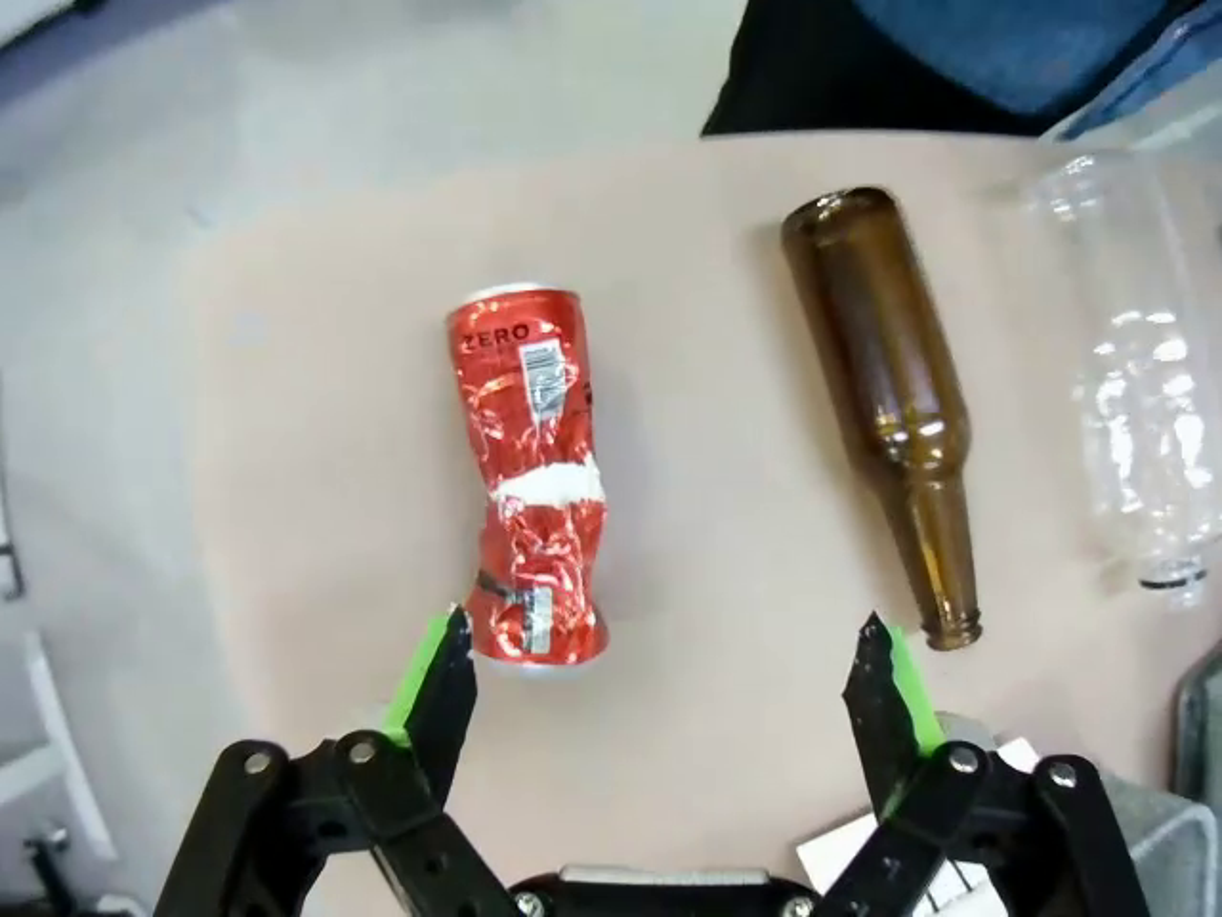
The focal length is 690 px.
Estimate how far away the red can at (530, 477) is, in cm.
23.8
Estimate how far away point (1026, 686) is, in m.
0.304
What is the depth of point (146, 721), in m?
0.952
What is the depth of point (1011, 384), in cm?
31.0
